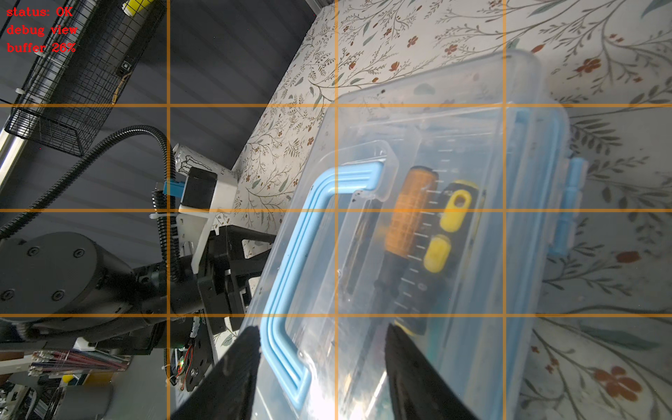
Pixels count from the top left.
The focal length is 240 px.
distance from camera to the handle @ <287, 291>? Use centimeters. ~16.0 centimetres.
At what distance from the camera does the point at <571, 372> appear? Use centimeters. ~14.3 centimetres.
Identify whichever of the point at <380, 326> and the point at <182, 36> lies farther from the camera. The point at <182, 36>.
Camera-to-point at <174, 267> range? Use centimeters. ~23.0 centimetres.
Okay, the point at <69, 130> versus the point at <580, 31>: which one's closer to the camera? The point at <580, 31>.
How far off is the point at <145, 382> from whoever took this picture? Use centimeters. ~53.8 centimetres.
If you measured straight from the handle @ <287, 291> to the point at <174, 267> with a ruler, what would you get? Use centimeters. ~14.0 centimetres.
